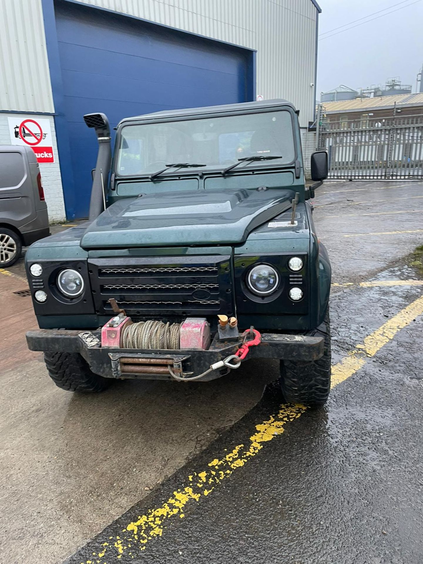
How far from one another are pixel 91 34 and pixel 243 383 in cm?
1084

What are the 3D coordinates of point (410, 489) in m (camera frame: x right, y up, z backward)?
(1.05, -1.09, -2.28)

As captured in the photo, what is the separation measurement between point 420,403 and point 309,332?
3.75 ft

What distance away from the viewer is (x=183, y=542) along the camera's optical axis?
6.68 feet

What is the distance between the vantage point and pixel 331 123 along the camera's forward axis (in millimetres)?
21969

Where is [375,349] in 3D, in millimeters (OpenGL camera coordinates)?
(1470, -604, -3881)

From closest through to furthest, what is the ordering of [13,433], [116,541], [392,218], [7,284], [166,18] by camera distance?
[116,541] < [13,433] < [7,284] < [392,218] < [166,18]

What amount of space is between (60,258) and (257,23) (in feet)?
53.1

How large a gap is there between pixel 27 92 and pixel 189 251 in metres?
9.22

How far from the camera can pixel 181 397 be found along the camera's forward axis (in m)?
3.25

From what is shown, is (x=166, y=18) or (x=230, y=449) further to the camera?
(x=166, y=18)

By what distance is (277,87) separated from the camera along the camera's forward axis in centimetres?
1756

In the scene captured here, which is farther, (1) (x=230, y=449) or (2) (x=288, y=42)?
(2) (x=288, y=42)

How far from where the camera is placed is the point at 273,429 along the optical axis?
2816mm

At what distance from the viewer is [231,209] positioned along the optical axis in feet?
9.45

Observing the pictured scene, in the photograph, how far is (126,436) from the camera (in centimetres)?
283

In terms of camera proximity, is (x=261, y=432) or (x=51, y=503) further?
(x=261, y=432)

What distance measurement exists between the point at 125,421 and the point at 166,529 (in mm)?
992

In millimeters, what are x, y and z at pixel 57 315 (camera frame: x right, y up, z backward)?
(-997, -216, -2809)

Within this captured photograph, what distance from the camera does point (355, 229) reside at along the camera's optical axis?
9.17 metres

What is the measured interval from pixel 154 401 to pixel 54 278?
1.17m

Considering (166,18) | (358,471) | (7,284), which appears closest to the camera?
(358,471)

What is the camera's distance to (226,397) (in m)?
3.22
